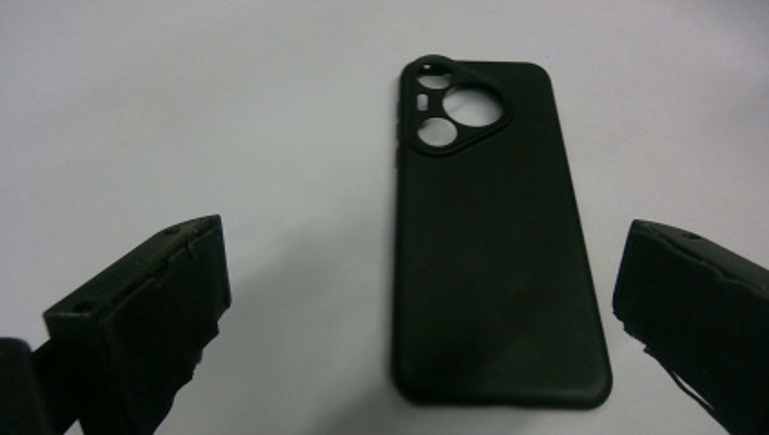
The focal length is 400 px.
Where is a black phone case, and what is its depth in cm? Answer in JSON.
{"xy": [501, 345], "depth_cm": 14.1}
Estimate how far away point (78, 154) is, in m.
0.193
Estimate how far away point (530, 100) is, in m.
0.194
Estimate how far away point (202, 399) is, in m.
0.142
